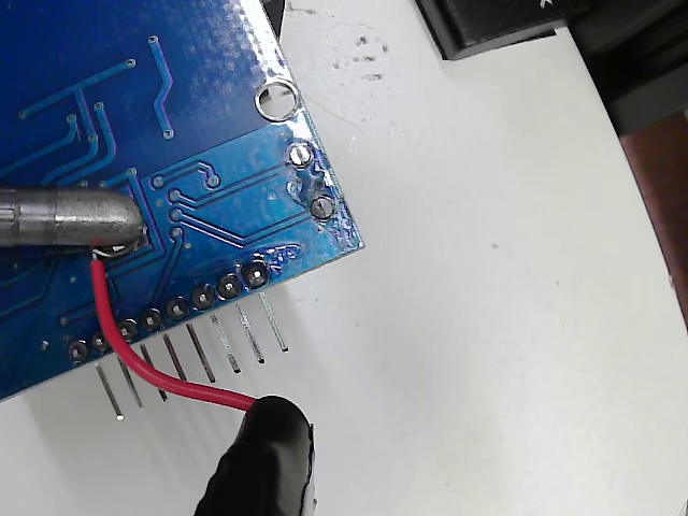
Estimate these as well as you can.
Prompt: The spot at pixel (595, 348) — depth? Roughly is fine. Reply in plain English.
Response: From the lens, the spot at pixel (595, 348) is about 9 inches away.

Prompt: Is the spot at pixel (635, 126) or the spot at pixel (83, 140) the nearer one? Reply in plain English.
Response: Comparing the spot at pixel (635, 126) and the spot at pixel (83, 140), the smaller distance from the camera belongs to the spot at pixel (83, 140).

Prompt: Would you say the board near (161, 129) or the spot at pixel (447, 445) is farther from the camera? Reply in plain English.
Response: Depth comparison of the board near (161, 129) and the spot at pixel (447, 445): the farther is the spot at pixel (447, 445).

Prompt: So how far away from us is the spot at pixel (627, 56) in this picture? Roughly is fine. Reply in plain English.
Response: The spot at pixel (627, 56) appears at a camera distance of 8 inches.

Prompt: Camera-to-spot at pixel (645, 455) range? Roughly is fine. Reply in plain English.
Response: The depth of the spot at pixel (645, 455) is 9 inches.

